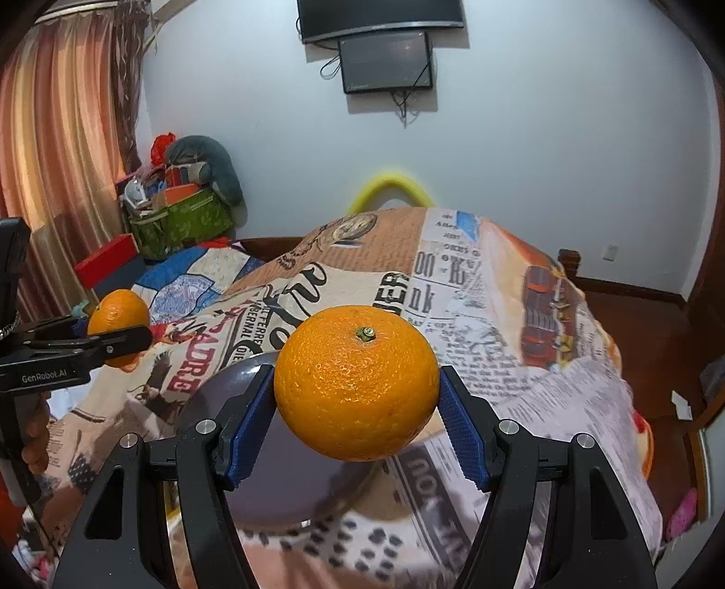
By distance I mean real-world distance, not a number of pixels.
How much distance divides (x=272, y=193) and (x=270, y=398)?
5.180 ft

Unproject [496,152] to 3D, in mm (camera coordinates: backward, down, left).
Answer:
(-1065, -647, -611)

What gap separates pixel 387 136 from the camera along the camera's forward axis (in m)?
1.165

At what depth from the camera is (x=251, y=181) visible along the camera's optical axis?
4.790 feet

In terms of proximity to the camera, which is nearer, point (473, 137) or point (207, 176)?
point (473, 137)

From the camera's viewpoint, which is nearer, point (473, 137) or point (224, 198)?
point (473, 137)

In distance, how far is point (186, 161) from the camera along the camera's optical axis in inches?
49.76

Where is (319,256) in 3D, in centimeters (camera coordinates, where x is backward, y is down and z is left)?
(-47.4, -6.5, 7.2)

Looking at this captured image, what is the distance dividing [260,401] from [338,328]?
3.8cm

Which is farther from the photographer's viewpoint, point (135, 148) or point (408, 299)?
point (135, 148)

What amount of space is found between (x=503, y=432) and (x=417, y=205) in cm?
135.3

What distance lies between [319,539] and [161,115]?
227.3cm

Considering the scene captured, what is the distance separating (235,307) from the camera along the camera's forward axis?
0.433m

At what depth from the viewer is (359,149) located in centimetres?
123.3

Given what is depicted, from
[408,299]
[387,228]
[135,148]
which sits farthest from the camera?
[135,148]

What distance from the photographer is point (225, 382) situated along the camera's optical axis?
0.263 meters

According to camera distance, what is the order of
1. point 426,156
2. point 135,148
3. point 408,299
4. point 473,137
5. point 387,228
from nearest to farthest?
point 408,299
point 387,228
point 473,137
point 426,156
point 135,148

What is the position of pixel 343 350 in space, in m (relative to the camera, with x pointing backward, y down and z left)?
(-0.092, 0.018, 0.006)

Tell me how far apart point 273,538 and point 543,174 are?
148.6 cm

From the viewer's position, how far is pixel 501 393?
24.1cm

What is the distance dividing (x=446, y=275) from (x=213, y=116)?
1.653 metres

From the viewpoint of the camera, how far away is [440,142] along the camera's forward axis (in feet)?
3.670

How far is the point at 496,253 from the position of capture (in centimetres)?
46.3
